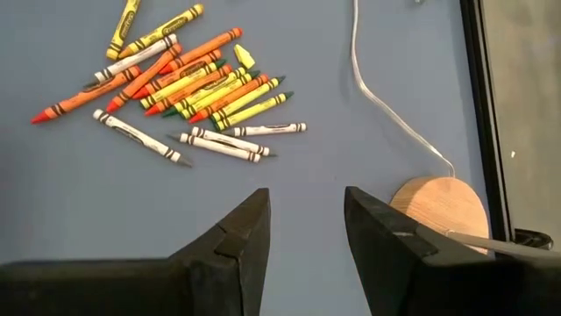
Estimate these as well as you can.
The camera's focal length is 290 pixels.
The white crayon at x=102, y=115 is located twenty-two centimetres from the end effector's fingertips.
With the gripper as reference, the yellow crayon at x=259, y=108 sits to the left.
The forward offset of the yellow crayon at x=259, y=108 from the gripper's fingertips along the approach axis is nineteen centimetres.
